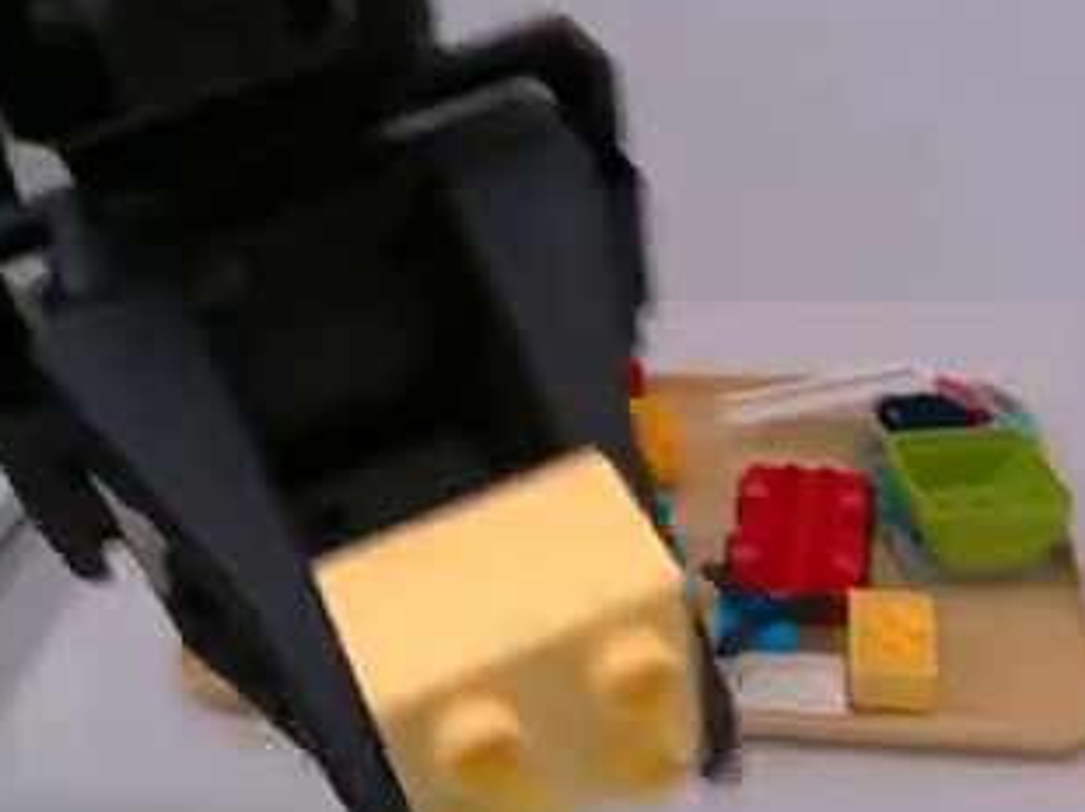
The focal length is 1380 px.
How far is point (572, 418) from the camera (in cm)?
16.1
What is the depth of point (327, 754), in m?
0.147
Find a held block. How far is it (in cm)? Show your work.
Position in the image: (516, 642)
Opposite edges: (379, 728), (688, 596)
Size in pixels = √((688 - 379)² + (728 - 596)²) = 336 px
Physical size ≈ 3.1 cm
Depth = focal length · physical size / size in pixels = 1380 · 3.1 / 336 = 12.7 cm
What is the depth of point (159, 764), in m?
0.538
